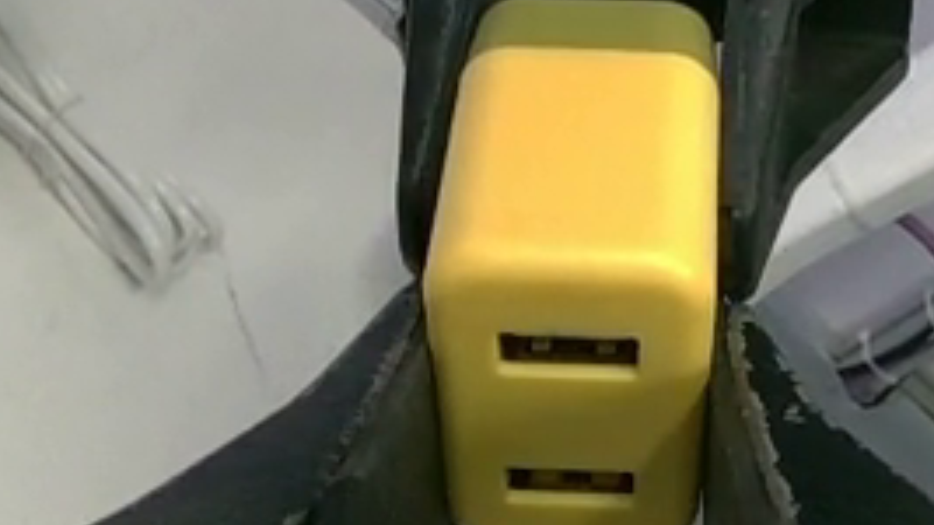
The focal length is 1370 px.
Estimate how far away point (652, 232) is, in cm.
12.1
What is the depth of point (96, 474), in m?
0.51
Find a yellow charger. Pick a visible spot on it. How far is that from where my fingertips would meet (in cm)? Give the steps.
Where the fingertips would meet: at (587, 326), depth ≈ 14.9 cm
Yellow charger: at (571, 243), depth ≈ 12.0 cm
Forward = object depth − fingertip depth = 12.0 − 14.9 = -2.9 cm
Right of the fingertips ≈ 0.0 cm
Down from the fingertips ≈ -1.1 cm
Total distance = √(forward² + right² + down²) = √((-2.9)² + 0.0² + (-1.1)²) = 3.1 cm
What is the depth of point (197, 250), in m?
0.60
